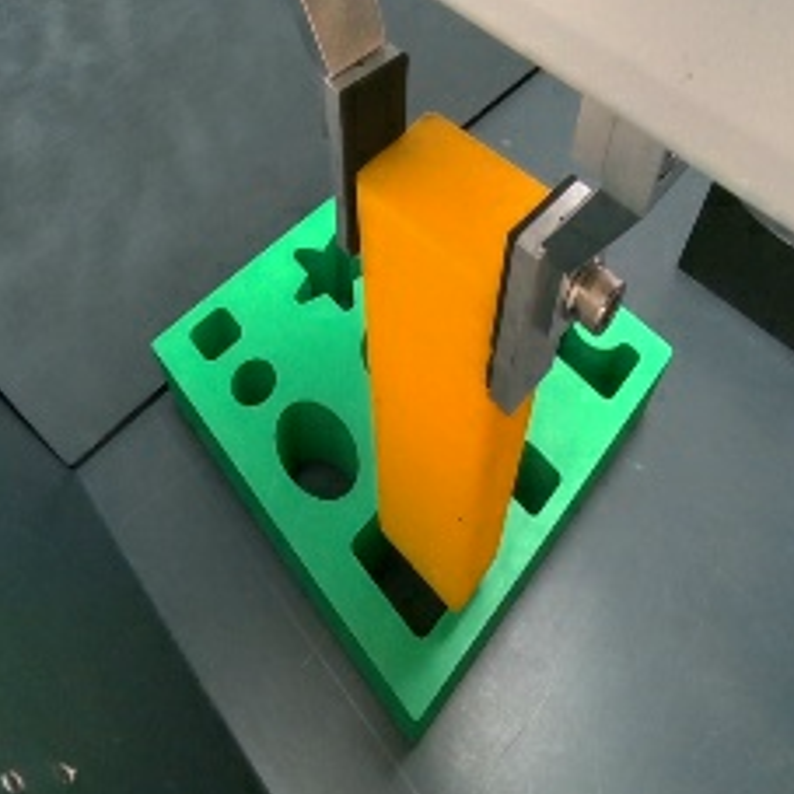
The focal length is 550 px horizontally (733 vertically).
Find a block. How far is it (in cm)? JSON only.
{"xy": [438, 208], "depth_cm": 13.5}
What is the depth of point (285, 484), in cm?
29.4
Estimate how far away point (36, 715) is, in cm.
18.4
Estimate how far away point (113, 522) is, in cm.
33.8
